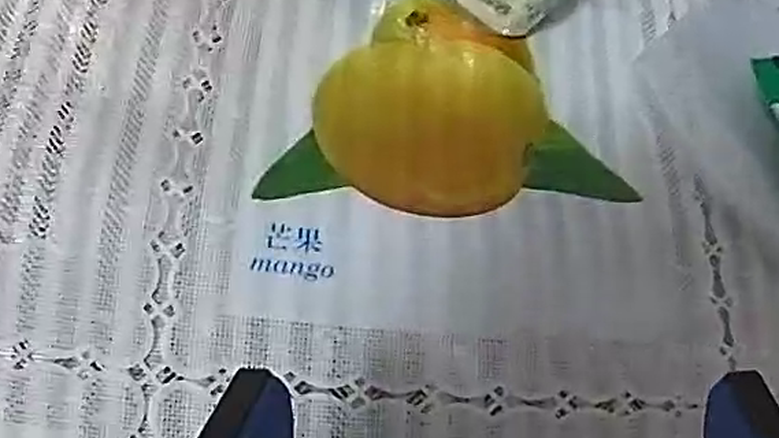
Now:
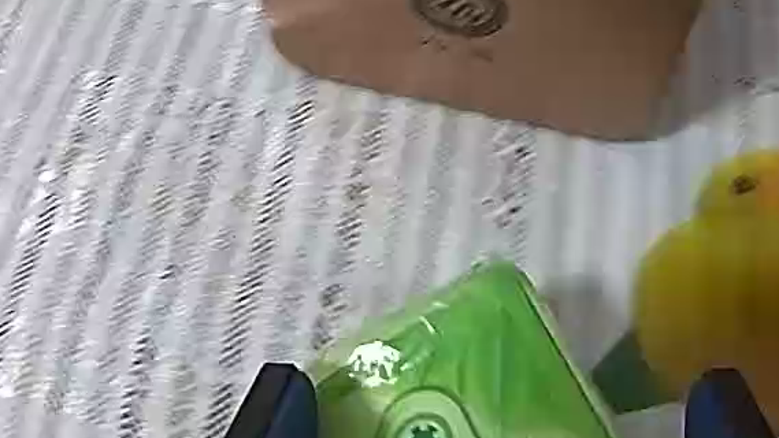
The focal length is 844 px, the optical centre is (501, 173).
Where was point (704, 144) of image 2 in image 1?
out of view
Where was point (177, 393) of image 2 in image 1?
out of view
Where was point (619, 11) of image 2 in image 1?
out of view
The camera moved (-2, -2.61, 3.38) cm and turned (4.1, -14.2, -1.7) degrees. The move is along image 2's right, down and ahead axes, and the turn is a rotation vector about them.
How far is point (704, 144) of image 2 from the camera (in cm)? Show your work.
Match in image 1: out of view, so can't triangulate
Depth by eye ≈ 17.8 cm
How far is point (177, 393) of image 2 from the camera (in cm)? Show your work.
Match in image 1: out of view, so can't triangulate
Depth by eye ≈ 14.1 cm
